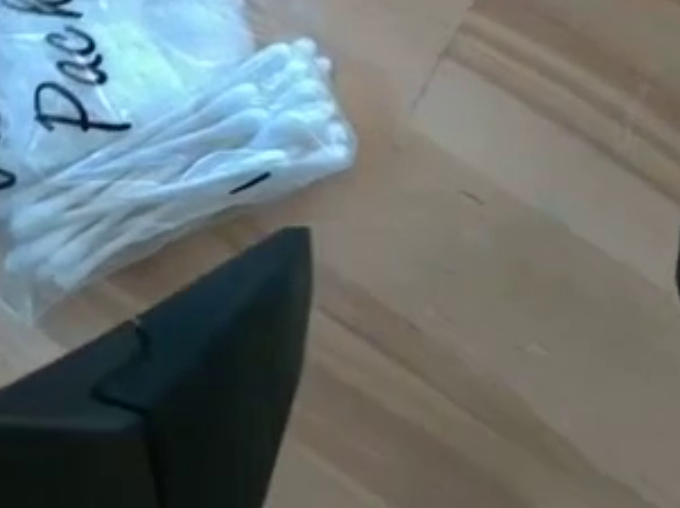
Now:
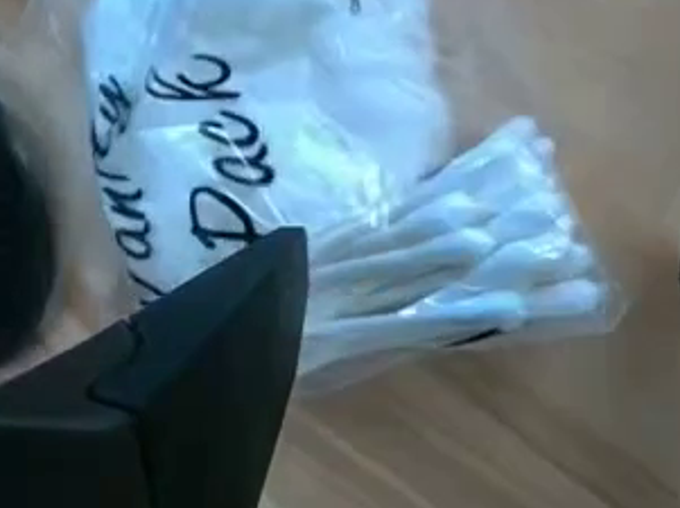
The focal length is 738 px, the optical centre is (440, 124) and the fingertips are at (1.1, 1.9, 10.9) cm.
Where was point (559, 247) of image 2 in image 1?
[320, 117]
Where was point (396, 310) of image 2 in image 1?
[194, 175]
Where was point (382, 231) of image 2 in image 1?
[190, 116]
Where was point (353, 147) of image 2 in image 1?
[173, 57]
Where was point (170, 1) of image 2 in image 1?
out of view
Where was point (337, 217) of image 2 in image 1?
[157, 109]
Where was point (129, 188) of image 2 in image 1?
out of view
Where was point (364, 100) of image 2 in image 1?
[183, 20]
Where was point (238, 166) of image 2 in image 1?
[77, 69]
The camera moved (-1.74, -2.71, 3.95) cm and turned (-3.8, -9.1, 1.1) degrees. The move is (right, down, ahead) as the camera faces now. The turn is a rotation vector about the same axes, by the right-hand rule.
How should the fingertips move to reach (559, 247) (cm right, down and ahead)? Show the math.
In image 1: (320, 117)
Lens distortion: small
Corrected for the turn = (320, 117) rotated by (3.8, 9.1, -1.1) degrees = (438, 69)
Disparity in y = 69 - 247 = -178 px
Pixels from centre = 69 - 124 = -55 px
Depth = (focal length * move down - pixels from centre * move ahead) / disparity = (738 * (-2.71) - (-55) * 3.95) / (-178) = (-1999.98 - (-217.25)) / (-178) = -1782.73 / (-178) = 10.0 cm
Right of the camera = (x - centre x) * depth / focal length = (559 - 440) * 10.0 / 738 = 1.6 cm
Down from the camera = (y - centre y) * depth / focal length = (247 - 124) * 10.0 / 738 = 1.7 cm
From the fingertips = (right, down, depth) - fingertips = (1.6, 1.7, 10.0) - (1.1, 1.9, 10.9) = (0.5, -0.2, -0.9) cm
Would closing now pinch that exact spot? yes
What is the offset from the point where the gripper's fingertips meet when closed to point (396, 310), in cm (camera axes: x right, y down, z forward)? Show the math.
In image 1: (194, 175)
Lens distortion: small
Corrected for the turn = (194, 175) rotated by (3.8, 9.1, -1.1) degrees = (320, 128)
Disparity in y = 128 - 310 = -182 px
Pixels from centre = 128 - 124 = 4 px
Depth = (focal length * move down - pixels from centre * move ahead) / disparity = (738 * (-2.71) - 4 * 3.95) / (-182) = (-1999.98 - 15.8) / (-182) = -2015.78 / (-182) = 11.1 cm
Right of the camera = (x - centre x) * depth / focal length = (396 - 440) * 11.1 / 738 = -0.7 cm
Down from the camera = (y - centre y) * depth / focal length = (310 - 124) * 11.1 / 738 = 2.8 cm
From the fingertips = (right, down, depth) - fingertips = (-0.7, 2.8, 11.1) - (1.1, 1.9, 10.9) = (-1.8, 0.9, 0.2) cm
Would closing now pinch that exact spot? yes
